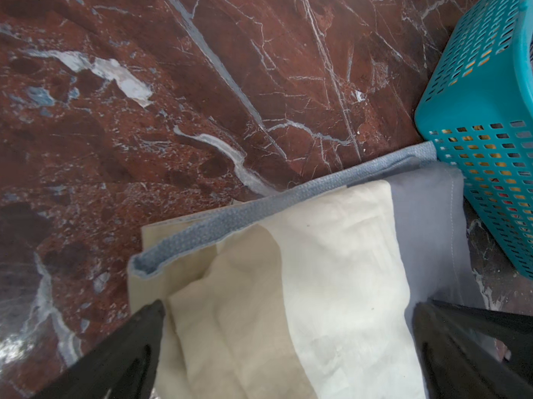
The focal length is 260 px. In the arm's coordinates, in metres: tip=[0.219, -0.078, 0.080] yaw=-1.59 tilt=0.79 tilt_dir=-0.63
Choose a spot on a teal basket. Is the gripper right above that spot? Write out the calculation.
Teal basket: pixel (483, 117)
Where the gripper would land: (226, 276)
Gap right in the picture ≈ 0.180 m
Gap up in the picture ≈ 0.105 m
Picture right, in the arm's axes = (cos(yaw), sin(yaw)) = (cos(-1.59), sin(-1.59)) = (-0.019, -1.000)
Picture up, in the arm's axes = (-sin(yaw), cos(yaw)) = (1.000, -0.019)
Move = gap right × picture right + gap up × picture up = 0.180 × (-0.019, -1.000) + 0.105 × (1.000, -0.019) = (0.102, -0.182) m
Goal = tip + move = (0.219, -0.078) + (0.102, -0.182) = (0.321, -0.260) m
Distance to move = √(0.102² + (-0.182)²) = 0.209 m
Lined up (within 0.02 m)? 0.209 ≥ 0.02, so no
